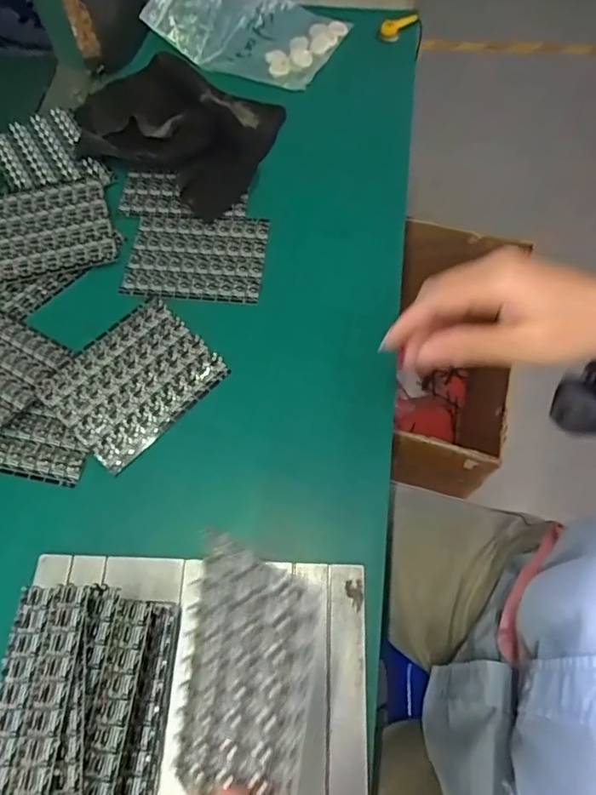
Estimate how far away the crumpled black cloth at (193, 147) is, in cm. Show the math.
Edge pixels: (88, 95), (252, 180)
Real size ≈ 16.4 cm
Apparent size = √((252 − 88)² + (180 − 95)²) = 185 px
Focal length ≈ 560 px
Depth = focal length × real size / apparent size = 560 × 16.4 / 185 = 49.6 cm
